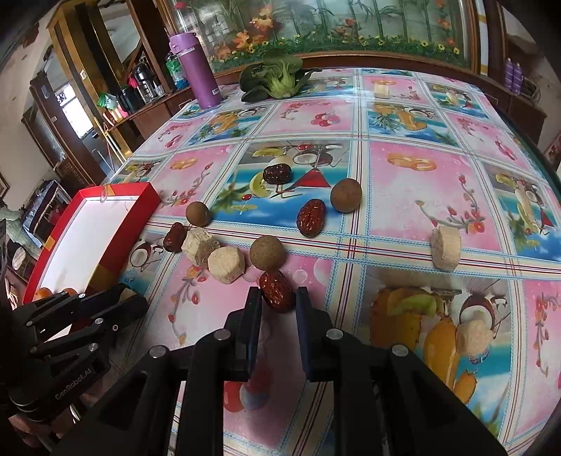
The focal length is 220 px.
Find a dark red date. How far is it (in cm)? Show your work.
Pixel: (310, 219)
Opposite edges: (298, 214), (324, 221)
Size in the image = √((324 - 298)² + (221 - 214)²) = 27 px
Real size ≈ 1.9 cm
Depth = focal length × real size / size in the image = 220 × 1.9 / 27 = 15.5 cm
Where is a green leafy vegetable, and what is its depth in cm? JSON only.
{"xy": [279, 78], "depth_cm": 31.7}
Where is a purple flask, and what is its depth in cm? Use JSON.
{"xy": [199, 65], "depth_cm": 36.2}
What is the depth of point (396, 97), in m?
0.28
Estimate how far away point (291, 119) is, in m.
0.28
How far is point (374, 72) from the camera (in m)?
0.35
